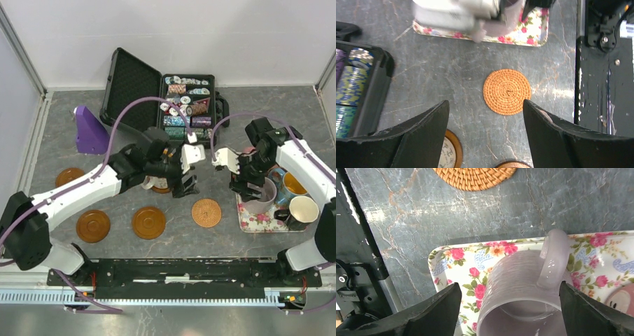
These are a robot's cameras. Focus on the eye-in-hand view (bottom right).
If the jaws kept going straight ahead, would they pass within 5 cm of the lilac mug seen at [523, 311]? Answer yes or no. No.
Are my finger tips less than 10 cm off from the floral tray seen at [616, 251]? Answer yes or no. No.
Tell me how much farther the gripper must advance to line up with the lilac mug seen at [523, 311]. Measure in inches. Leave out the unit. 1.5
